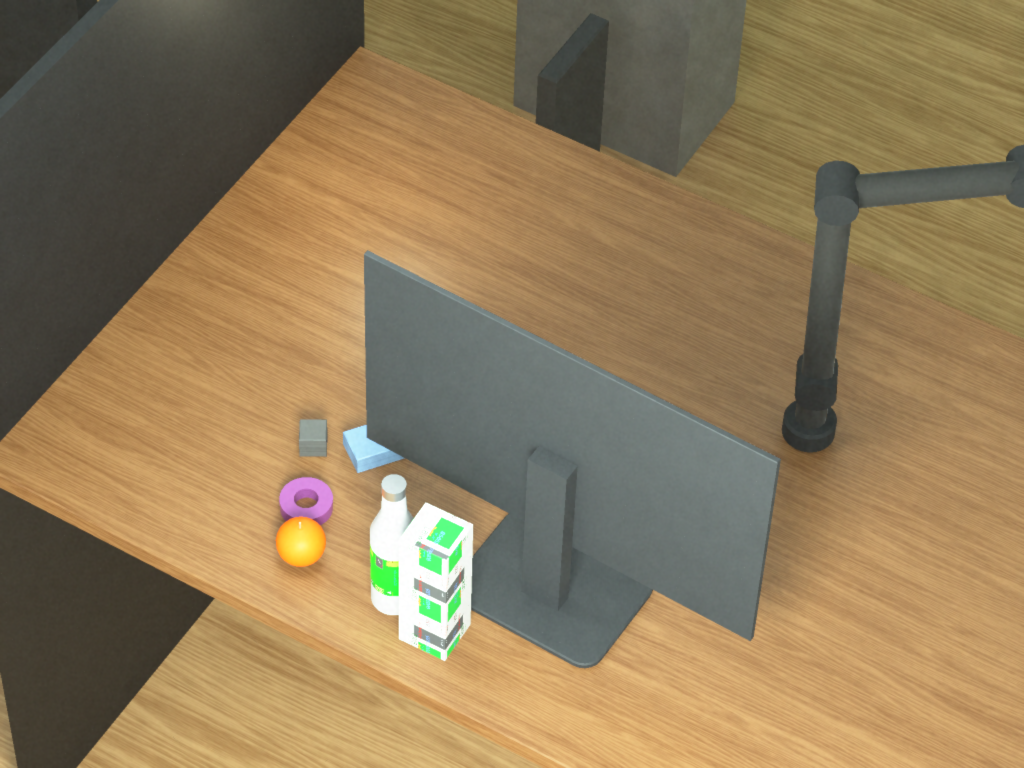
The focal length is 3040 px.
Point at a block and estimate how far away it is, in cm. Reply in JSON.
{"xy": [313, 438], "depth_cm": 396.6}
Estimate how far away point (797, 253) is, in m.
4.246
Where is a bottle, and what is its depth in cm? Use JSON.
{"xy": [388, 544], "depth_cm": 372.3}
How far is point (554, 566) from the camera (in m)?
3.766
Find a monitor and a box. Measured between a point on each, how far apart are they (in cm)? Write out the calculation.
Monitor: pixel (565, 472), depth ≈ 363.0 cm
Box: pixel (435, 581), depth ≈ 367.2 cm
Gap across the image ≈ 20.5 cm
Depth gap = 367.2 - 363.0 = 4.2 cm
Distance = √(gap across the image² + depth gap²) = √(20.5² + 4.2²) = 20.9 cm
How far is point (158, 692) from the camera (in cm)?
477.2
